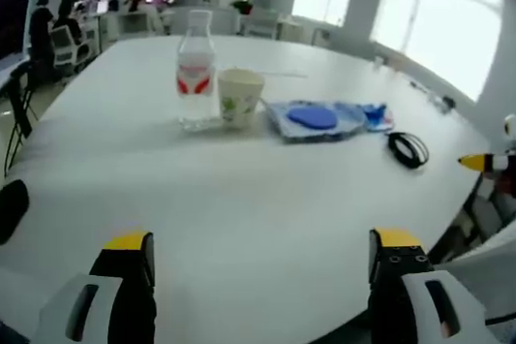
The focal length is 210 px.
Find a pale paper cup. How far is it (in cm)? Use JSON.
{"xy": [240, 86], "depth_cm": 27.7}
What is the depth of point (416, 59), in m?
1.732
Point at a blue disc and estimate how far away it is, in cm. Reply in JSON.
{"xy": [319, 118], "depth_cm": 38.1}
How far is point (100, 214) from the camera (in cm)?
17.1
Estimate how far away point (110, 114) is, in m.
0.312
